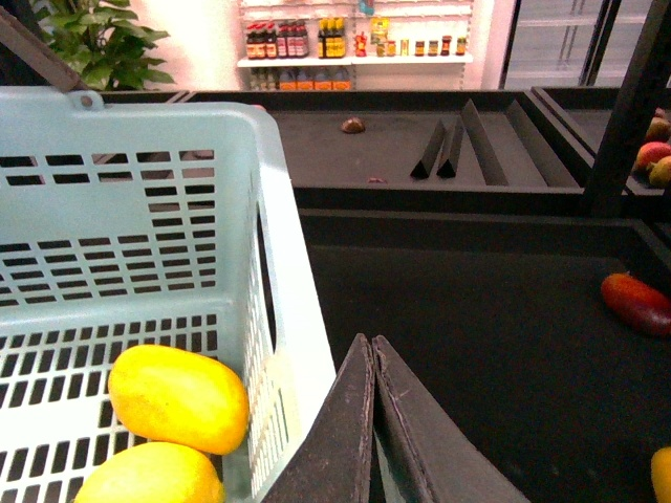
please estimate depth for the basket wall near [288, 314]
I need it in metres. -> It's 0.179 metres away.
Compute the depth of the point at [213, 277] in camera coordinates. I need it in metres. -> Looks like 0.393 metres.
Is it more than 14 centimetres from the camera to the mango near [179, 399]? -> yes
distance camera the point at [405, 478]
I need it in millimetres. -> The camera is 70 millimetres from the point at [405, 478].
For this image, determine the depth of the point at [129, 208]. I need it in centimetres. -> Around 32.9 centimetres.
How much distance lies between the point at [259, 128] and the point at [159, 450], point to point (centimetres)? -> It's about 22.8 centimetres.
